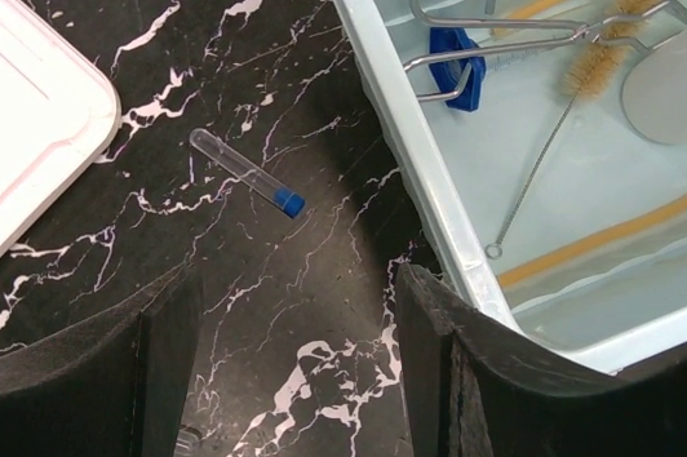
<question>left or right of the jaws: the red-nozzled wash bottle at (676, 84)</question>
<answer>Right.</answer>
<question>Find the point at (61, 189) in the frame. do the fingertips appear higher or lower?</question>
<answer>Lower.</answer>
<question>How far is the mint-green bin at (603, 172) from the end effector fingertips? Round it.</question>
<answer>About 0.28 m.</answer>
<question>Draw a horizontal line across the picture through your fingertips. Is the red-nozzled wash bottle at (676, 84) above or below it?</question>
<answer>Above.</answer>
